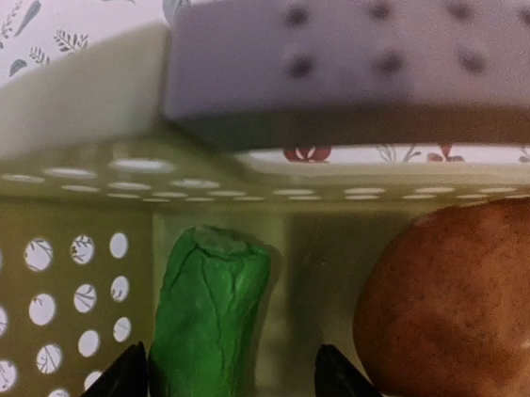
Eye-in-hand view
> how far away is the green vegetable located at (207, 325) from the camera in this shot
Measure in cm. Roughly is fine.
Approximately 8 centimetres.
